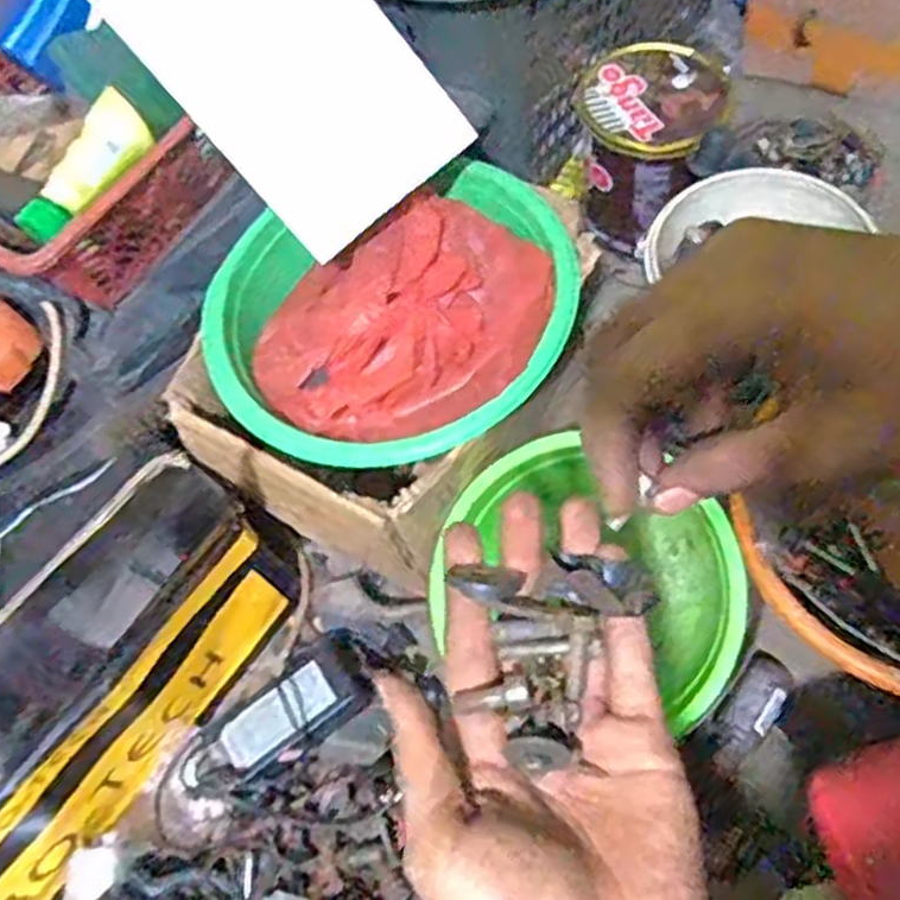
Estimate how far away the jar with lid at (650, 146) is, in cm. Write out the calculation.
Endpoints: (632, 43), (632, 255)
Physical span: about 21.3 cm
Span in the image = 255 - 43 = 212 px
Focal length: about 890 px
Distance from the camera = focal length * physical span / span in the image = 890 * 21.3 / 212 = 89.4 cm
